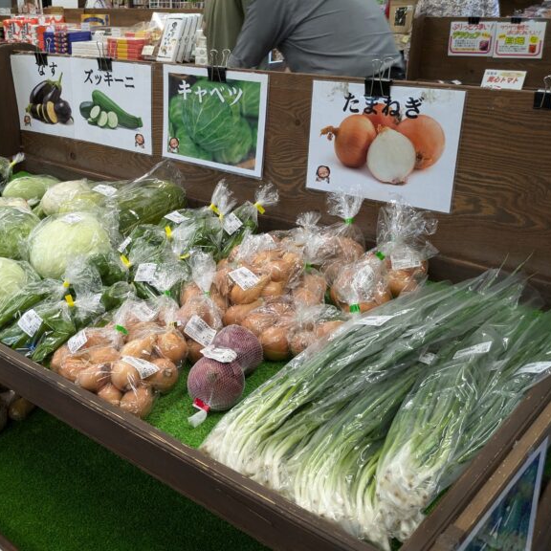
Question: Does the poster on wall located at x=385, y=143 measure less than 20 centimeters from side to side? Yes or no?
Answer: No.

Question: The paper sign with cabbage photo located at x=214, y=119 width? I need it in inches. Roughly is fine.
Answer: 11 inches.

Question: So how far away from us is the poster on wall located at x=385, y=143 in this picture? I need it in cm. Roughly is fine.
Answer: 159 centimeters.

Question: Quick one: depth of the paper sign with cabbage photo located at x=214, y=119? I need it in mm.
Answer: 1863 millimeters.

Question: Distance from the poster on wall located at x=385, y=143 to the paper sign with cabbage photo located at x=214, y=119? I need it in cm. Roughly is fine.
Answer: 43 centimeters.

